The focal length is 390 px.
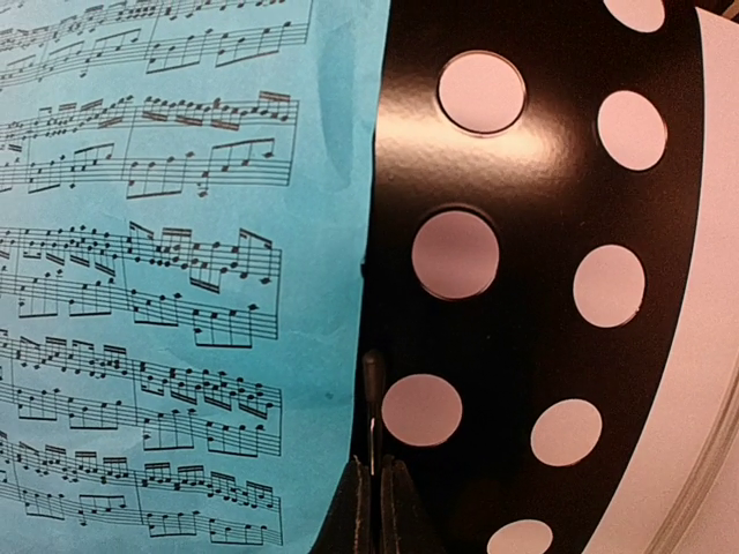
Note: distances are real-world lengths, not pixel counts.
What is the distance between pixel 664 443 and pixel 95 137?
0.722ft

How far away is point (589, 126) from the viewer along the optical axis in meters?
0.093

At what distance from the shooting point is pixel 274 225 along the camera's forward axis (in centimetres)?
10.6

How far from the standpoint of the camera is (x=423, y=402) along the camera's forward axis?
0.345 ft

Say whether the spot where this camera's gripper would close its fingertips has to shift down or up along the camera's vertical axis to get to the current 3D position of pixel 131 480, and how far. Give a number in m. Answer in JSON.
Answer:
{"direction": "down", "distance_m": 0.023}

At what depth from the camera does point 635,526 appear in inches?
4.07

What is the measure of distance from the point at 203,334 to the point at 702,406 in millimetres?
168

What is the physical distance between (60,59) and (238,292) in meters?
0.120

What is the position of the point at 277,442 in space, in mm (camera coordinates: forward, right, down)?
(111, -29, 52)

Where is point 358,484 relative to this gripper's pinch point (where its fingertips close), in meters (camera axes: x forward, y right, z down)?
(-0.014, -0.004, -0.006)

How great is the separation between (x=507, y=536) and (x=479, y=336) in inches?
2.89

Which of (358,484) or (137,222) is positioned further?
(137,222)

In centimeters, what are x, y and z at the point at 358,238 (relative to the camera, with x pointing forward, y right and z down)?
(10.4, -0.3, -1.0)

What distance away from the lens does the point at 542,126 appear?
0.311 ft

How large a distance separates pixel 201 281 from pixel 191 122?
4.8cm

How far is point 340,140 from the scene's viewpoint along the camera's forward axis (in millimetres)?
102

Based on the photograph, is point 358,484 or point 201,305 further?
point 201,305

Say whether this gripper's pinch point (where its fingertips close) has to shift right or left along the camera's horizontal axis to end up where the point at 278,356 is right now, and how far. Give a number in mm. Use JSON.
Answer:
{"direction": "left", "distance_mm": 28}

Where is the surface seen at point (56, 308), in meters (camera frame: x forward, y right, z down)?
(0.109, -0.112, 0.012)

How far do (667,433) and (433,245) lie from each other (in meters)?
0.104

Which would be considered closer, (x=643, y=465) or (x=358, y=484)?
(x=358, y=484)

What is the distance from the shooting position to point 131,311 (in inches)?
4.34

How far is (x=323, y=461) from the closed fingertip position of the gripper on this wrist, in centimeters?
2.3

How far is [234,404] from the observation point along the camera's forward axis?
0.112m

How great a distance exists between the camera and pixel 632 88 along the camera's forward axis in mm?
90
